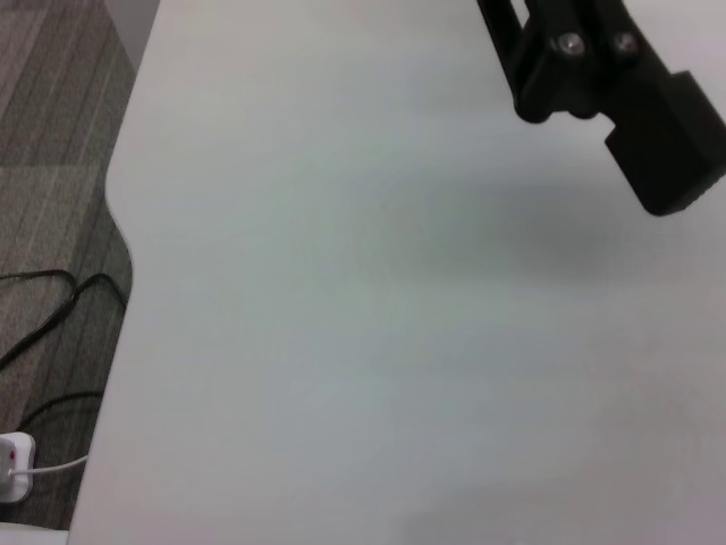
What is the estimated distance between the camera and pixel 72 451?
34.96 inches

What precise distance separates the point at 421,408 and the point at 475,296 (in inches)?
1.93

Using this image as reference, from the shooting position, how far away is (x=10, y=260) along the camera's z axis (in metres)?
1.053

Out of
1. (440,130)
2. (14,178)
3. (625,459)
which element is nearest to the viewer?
(625,459)

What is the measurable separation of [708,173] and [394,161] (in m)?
0.180

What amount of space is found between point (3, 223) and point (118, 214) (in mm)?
930

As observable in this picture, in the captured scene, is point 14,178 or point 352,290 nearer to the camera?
point 352,290

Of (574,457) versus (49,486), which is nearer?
(574,457)

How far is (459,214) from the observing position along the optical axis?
0.280m

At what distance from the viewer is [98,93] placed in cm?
123.9

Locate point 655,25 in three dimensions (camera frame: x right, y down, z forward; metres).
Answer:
(0.137, -0.120, 0.334)

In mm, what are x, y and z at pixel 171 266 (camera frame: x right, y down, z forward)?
(-79, -3, 275)

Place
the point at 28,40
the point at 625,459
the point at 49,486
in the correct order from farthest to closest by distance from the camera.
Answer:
1. the point at 28,40
2. the point at 49,486
3. the point at 625,459

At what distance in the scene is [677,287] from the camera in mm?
255

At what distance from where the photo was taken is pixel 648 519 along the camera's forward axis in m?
0.212

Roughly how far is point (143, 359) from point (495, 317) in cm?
13.0

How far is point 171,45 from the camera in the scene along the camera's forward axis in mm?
349

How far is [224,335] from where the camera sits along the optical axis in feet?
0.840

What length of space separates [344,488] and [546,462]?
0.066 m

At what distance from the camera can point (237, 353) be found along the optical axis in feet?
0.825

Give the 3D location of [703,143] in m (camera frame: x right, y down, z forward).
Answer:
(0.062, -0.024, 0.129)

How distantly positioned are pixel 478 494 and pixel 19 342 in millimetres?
926
